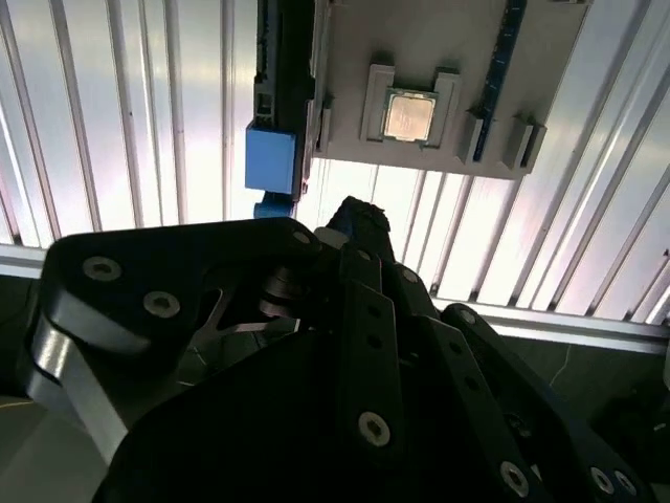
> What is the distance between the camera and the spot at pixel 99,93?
Around 12.5 in.
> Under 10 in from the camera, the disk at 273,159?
Yes.
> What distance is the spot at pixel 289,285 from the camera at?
It's about 4.3 in away.
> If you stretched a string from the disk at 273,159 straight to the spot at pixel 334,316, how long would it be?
The distance is about 3.9 in.
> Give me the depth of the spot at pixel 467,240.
About 14.7 in.
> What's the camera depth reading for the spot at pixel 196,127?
Roughly 12.9 in from the viewpoint.
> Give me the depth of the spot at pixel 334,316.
Roughly 3.7 in from the viewpoint.
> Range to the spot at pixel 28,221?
Around 14.9 in.
